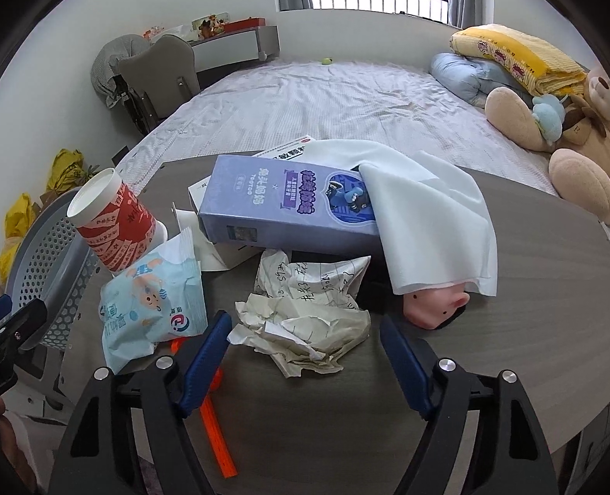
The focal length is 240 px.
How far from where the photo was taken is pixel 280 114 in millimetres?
545

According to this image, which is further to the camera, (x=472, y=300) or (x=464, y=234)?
(x=472, y=300)

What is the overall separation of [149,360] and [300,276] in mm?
124

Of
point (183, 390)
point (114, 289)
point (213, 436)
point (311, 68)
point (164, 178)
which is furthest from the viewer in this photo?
point (311, 68)

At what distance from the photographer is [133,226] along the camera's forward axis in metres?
0.148

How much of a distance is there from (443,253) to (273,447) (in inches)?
5.25

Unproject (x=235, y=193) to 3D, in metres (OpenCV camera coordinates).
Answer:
(-0.035, -0.028, 0.116)

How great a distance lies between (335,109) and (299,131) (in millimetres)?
165

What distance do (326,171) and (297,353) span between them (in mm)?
99

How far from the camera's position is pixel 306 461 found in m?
0.088

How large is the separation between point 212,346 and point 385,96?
82.9 centimetres

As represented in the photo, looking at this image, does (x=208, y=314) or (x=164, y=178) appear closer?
(x=208, y=314)

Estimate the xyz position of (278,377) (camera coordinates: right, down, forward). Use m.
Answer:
(-0.015, 0.073, 0.120)

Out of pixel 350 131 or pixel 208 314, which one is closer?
pixel 208 314

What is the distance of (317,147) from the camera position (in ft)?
0.628

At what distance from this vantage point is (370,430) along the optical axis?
0.318 feet

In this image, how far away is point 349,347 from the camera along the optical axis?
11.0 centimetres

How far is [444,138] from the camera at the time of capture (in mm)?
460

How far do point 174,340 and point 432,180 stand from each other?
193 mm

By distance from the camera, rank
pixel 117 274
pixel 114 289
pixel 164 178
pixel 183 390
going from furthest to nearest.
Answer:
pixel 164 178
pixel 117 274
pixel 114 289
pixel 183 390

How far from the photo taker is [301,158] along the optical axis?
7.40 inches

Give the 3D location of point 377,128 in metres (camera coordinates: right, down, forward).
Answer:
(0.164, -0.271, 0.473)

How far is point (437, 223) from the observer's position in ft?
0.333
